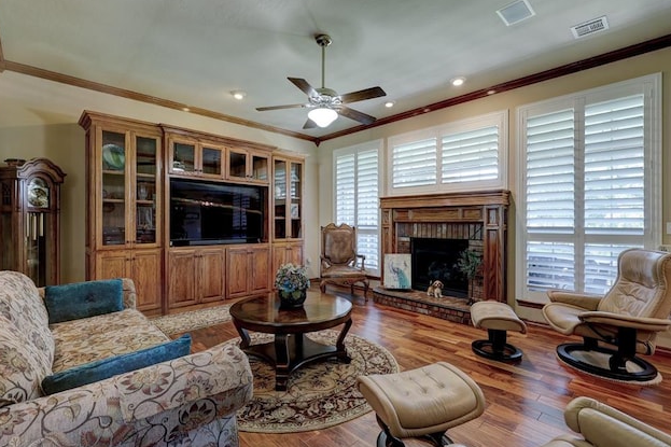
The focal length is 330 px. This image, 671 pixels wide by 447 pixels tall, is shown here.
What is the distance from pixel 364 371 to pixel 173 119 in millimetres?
4325

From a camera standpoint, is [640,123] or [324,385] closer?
[324,385]

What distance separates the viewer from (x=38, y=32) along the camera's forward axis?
2946 mm

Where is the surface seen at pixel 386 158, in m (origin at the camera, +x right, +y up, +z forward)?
(0.85, 1.09, 5.46)

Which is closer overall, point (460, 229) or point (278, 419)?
point (278, 419)

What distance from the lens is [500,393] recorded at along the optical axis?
2.39m

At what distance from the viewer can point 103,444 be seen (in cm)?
101

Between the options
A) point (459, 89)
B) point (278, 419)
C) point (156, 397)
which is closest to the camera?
point (156, 397)

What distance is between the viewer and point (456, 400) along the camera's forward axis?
1.64 metres

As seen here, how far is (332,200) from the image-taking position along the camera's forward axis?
6.42 metres

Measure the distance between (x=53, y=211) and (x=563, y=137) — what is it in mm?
5807

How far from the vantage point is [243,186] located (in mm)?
5149

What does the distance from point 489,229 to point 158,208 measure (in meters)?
4.25

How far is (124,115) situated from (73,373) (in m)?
4.12

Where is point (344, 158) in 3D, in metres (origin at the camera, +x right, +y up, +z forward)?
(0.16, 1.23, 6.18)

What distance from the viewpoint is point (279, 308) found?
109 inches

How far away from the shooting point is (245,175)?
5.05 m

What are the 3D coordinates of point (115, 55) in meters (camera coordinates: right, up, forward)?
(-2.27, 1.74, 3.34)

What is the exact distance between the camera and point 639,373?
2.65 meters

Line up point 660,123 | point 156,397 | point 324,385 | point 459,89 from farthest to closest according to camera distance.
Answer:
point 459,89 > point 660,123 > point 324,385 > point 156,397

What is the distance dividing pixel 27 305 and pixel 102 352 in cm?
59

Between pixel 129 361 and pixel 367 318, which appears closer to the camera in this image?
pixel 129 361

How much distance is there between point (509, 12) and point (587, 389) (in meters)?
3.01
